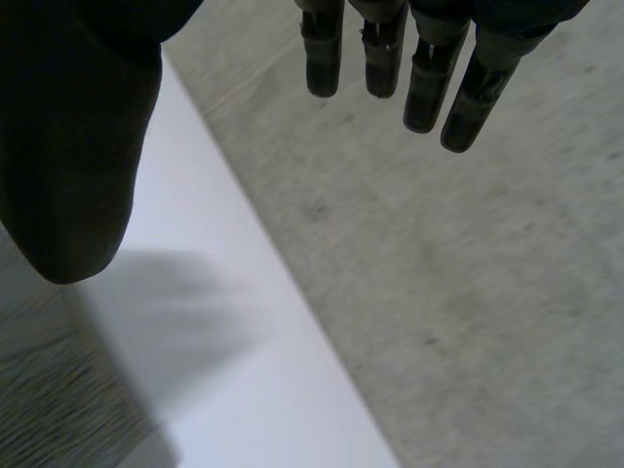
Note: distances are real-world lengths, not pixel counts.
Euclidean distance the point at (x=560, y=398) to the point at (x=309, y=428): 26.7 cm
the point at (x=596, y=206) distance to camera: 39.6 cm
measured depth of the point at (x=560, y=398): 39.6 cm
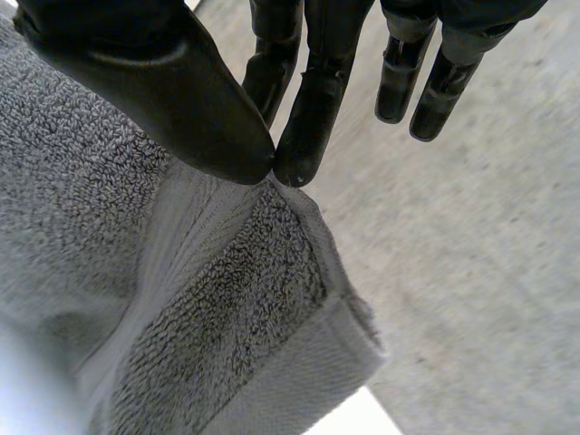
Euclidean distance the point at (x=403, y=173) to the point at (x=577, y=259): 28.6 cm
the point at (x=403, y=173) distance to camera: 64.7 cm
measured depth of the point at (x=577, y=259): 51.2 cm
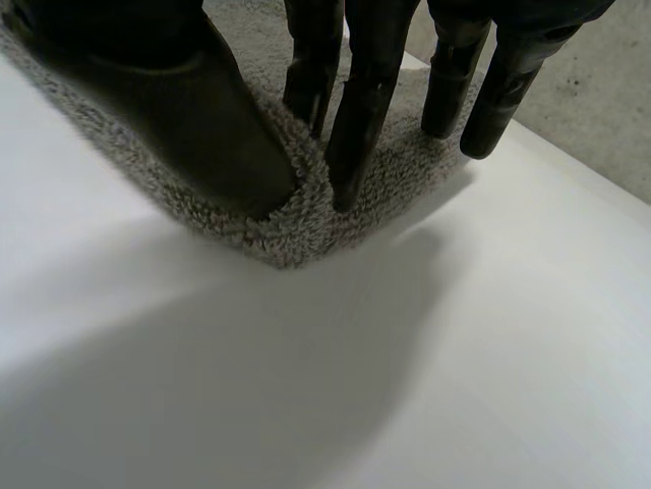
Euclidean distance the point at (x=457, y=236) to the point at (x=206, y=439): 21.3 cm
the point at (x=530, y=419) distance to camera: 21.3 cm
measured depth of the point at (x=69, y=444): 15.1 cm
